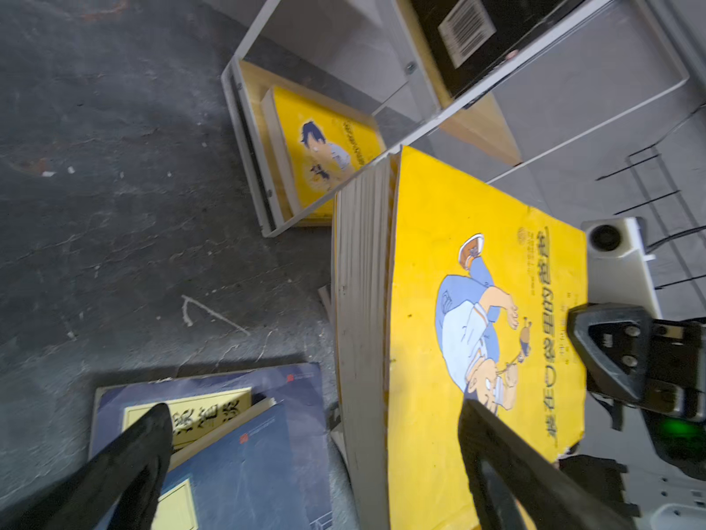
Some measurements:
Pushing the navy book at pixel (207,399) over toward the yellow book at pixel (461,270): right or left, camera view? Answer in JSON. -> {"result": "right"}
If the yellow book at pixel (461,270) rolls and bumps the navy book at pixel (207,399), does the navy book at pixel (207,399) get pushed right or left as the camera sees it? Answer in JSON. -> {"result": "left"}
Using a heat-style depth colormap where near is light and far is dark, would the navy book at pixel (207,399) or the yellow book at pixel (461,270) be the darker patch? Answer the yellow book at pixel (461,270) or the navy book at pixel (207,399). Answer in JSON. -> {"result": "the navy book"}
Suppose a laser rangefinder on the camera measures both. Which reflection returns later, the navy book at pixel (207,399) or the yellow book at pixel (461,270)? Answer in JSON. -> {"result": "the navy book"}
